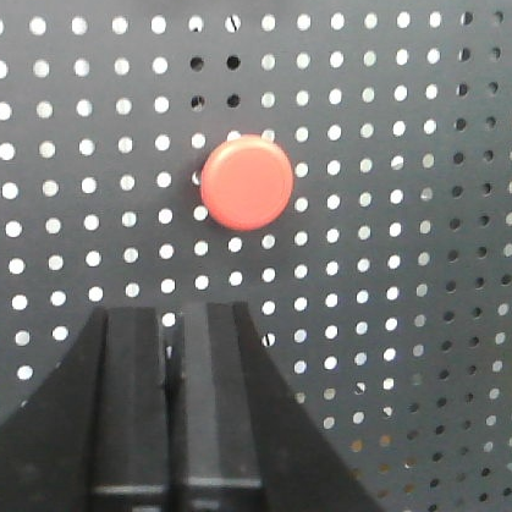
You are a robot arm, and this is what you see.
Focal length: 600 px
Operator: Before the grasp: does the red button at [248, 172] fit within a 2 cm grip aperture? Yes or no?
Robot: no
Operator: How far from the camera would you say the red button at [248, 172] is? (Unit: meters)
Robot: ~0.247 m
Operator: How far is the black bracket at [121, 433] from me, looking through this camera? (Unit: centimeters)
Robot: ~8.2 cm
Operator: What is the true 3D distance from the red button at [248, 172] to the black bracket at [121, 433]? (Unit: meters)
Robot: ~0.175 m
